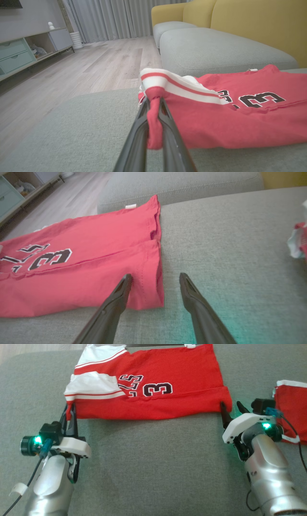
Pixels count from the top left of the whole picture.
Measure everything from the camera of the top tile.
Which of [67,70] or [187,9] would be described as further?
[187,9]

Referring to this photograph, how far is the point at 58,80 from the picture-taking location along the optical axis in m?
1.321

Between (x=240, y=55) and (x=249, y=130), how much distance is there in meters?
0.489

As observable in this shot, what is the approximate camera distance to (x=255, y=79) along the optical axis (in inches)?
11.52

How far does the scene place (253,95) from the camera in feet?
0.738

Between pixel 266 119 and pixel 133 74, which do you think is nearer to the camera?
pixel 266 119

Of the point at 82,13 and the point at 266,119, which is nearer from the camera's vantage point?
the point at 266,119

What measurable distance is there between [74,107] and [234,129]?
12.77 inches

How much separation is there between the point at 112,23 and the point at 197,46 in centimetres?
317.3

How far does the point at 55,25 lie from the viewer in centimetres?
232.2

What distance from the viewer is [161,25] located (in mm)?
1906

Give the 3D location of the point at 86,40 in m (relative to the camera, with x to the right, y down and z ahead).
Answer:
(-1.871, -1.417, 3.228)

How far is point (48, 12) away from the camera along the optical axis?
217.4 centimetres

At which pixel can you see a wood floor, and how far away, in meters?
(96, 59), 1.829 meters

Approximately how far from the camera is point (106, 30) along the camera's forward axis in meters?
3.129

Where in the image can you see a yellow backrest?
(252,23)

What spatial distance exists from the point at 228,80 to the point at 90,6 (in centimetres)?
371.5

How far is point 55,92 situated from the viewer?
108.5 centimetres

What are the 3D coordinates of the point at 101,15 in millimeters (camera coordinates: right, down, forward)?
(-1330, -1943, 2950)
